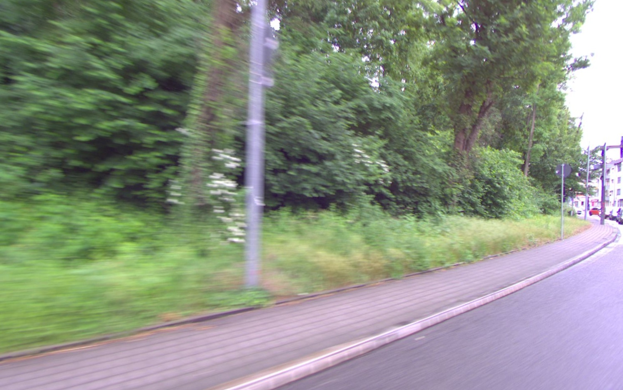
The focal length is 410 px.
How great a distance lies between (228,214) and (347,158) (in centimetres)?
514

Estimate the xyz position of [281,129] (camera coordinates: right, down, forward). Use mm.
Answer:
(-807, -1682, 11094)

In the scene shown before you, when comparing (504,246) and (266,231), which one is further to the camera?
(504,246)

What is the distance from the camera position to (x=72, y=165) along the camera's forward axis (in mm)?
9144

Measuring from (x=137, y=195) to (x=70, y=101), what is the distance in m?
2.52

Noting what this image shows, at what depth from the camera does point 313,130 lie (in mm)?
11854

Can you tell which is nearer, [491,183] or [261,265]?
[261,265]

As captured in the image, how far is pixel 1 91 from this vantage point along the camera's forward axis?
7.87m

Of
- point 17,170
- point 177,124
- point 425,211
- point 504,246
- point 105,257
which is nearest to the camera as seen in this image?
point 105,257

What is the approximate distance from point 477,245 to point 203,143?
7706mm

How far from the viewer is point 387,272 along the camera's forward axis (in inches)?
306

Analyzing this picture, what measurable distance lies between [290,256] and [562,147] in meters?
39.2

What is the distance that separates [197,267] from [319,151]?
5985 millimetres

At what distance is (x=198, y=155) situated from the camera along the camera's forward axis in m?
7.60

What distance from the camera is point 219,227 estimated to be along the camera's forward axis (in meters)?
7.35

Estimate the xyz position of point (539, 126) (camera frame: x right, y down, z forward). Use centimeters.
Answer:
(1715, -498, 3283)

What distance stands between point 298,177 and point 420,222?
528 centimetres

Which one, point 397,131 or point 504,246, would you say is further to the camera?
point 397,131

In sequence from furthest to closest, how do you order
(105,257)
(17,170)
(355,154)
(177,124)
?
(355,154), (177,124), (17,170), (105,257)

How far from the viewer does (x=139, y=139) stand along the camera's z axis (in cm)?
809

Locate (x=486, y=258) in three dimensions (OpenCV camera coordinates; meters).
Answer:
(4.50, 1.59, 11.01)

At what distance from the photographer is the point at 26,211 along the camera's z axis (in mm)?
7536

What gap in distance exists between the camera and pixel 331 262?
684cm
